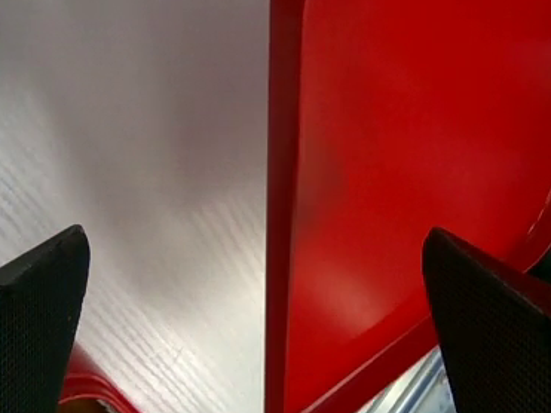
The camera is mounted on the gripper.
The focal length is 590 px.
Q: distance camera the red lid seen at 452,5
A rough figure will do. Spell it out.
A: Sixteen centimetres
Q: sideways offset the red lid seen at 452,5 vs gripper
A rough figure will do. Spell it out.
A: Six centimetres to the right
